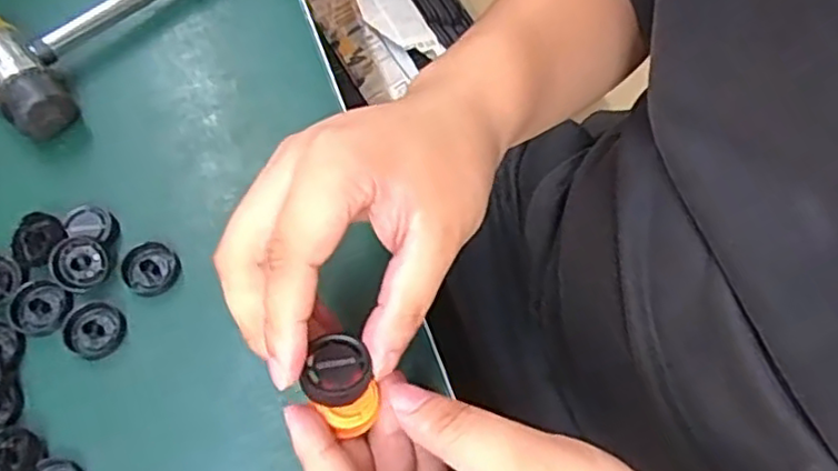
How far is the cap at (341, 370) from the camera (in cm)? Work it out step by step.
Edge pixels: (337, 333), (337, 407)
Actual size ~ 2.6 cm
Size in the image = 407 - 333 = 74 px
Focal length ~ 710 px
Depth = focal length * actual size / size in the image = 710 * 2.6 / 74 = 24.9 cm
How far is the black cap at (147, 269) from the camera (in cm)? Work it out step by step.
Edge pixels: (121, 269), (181, 269)
Actual size ~ 2.9 cm
Size in the image = 181 - 121 = 60 px
Depth = focal length * actual size / size in the image = 710 * 2.9 / 60 = 34.3 cm
